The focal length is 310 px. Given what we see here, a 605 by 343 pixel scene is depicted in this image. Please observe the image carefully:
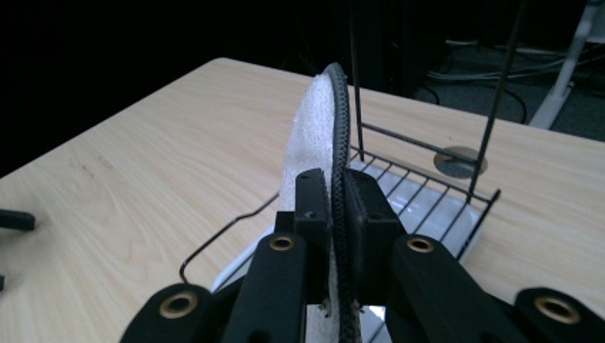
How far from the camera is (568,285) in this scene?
20.9 centimetres

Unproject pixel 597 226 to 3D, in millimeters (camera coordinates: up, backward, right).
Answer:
(-42, -233, 222)

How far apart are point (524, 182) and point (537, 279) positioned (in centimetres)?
9.4

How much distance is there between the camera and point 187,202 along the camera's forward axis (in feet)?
1.14

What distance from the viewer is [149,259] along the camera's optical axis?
0.30m

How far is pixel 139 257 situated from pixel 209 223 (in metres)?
0.07

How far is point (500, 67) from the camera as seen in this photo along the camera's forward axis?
54.82 inches

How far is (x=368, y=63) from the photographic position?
1.19m

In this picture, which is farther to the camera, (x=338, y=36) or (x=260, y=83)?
(x=338, y=36)

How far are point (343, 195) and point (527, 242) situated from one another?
0.22 m

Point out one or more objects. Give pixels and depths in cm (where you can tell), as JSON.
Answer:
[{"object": "white tray", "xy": [435, 207], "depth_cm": 24.7}, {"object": "small round grey disc", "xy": [460, 162]}]

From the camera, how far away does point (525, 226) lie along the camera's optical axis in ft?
0.80

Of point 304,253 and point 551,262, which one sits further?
point 551,262

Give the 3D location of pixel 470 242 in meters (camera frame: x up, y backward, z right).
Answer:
(-0.044, -0.192, 0.104)

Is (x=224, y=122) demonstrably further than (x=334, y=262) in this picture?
Yes

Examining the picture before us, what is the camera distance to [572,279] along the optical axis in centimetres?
21.0

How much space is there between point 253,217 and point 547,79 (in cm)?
155.6

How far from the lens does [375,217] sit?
74 mm
